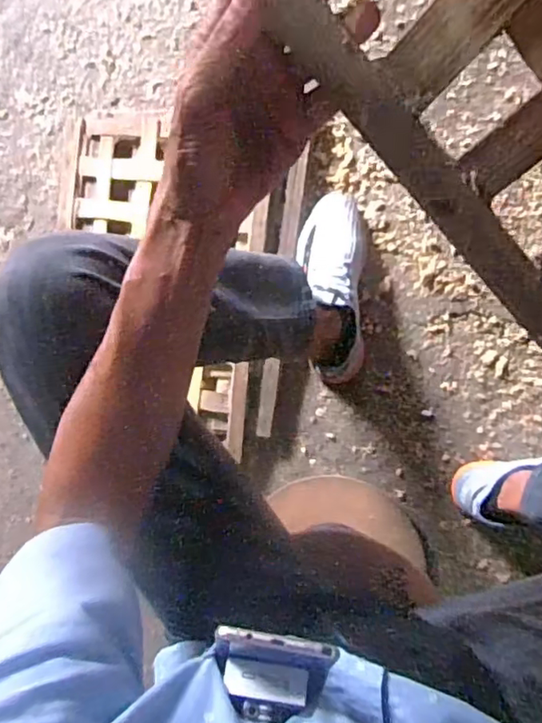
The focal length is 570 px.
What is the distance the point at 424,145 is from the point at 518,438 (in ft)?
2.219

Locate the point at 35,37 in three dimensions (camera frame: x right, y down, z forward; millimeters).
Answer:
(-387, -532, 942)

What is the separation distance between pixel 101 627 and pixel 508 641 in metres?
0.369

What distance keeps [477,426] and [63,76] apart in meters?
0.869

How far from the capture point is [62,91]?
94.0cm

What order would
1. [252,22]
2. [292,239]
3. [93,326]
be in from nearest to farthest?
[252,22] → [93,326] → [292,239]

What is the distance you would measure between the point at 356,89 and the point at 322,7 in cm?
4.1

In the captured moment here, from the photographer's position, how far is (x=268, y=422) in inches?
35.30

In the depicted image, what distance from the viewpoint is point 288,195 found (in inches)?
33.77

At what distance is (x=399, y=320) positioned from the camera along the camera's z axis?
34.41 inches

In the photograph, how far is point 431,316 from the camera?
0.868 meters

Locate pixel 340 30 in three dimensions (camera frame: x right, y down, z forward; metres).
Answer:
(0.035, -0.166, 0.288)

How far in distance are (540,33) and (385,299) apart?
0.618 metres

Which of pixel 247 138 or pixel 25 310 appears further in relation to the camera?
pixel 25 310

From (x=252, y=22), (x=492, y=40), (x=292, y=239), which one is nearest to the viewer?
(x=492, y=40)

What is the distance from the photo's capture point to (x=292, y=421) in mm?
905

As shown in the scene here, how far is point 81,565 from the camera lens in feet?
1.198

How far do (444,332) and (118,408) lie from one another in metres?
0.608

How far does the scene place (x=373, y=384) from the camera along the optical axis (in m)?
0.889

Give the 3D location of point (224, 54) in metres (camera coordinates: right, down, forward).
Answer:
(-0.025, -0.162, 0.302)

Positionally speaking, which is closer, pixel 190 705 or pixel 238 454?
pixel 190 705

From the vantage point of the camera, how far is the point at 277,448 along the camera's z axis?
2.975 ft

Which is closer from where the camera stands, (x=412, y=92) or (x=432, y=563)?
(x=412, y=92)
